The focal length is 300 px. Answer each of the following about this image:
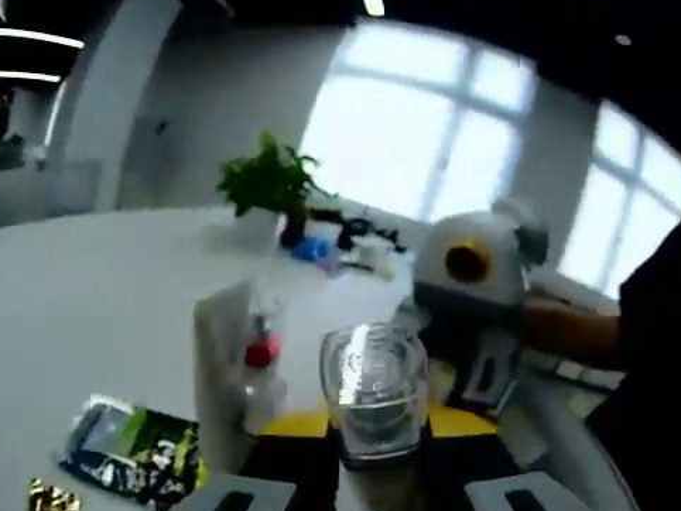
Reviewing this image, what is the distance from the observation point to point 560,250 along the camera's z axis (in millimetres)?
1987

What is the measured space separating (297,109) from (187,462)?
2.58 metres

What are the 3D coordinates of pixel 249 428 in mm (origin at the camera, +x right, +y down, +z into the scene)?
(-67, 119, 179)

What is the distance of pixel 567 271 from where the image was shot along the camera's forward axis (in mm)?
1986

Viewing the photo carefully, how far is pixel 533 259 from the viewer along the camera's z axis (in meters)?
0.16

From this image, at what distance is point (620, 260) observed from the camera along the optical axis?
1868 millimetres

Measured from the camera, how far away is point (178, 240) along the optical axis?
32.09 inches

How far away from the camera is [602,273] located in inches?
75.81

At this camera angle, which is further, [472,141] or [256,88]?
[256,88]

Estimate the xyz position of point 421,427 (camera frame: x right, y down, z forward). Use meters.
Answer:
(0.025, 0.055, 0.082)

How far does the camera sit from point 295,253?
968 mm

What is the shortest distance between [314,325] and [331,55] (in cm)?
252.5

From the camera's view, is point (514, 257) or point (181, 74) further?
point (181, 74)

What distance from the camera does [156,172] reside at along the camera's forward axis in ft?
8.59

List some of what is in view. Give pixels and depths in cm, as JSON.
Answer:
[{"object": "bottle", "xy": [376, 397], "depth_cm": 7.8}]

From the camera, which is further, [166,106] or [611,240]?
[166,106]

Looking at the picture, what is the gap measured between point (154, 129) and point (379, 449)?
3492 mm

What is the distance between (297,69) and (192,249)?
221.9cm
